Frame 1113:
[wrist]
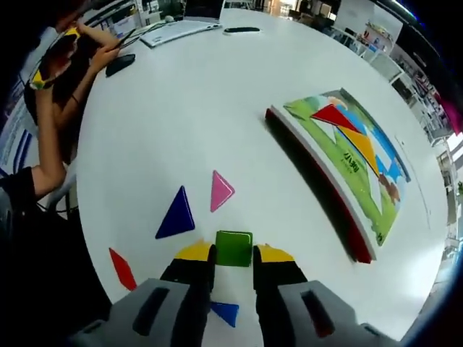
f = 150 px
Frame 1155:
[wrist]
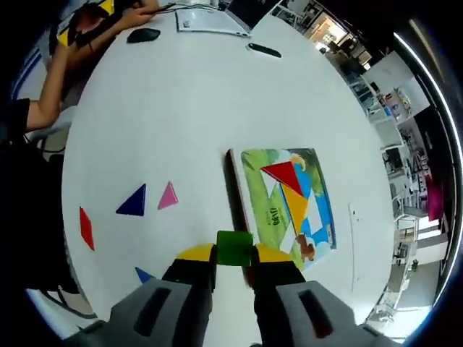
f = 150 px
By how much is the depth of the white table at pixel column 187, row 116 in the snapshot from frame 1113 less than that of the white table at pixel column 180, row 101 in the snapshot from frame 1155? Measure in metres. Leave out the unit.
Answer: 0.050
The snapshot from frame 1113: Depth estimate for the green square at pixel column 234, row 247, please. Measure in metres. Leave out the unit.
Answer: 0.120
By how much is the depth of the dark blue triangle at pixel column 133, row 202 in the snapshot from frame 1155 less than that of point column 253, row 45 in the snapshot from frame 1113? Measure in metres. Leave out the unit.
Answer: 0.107
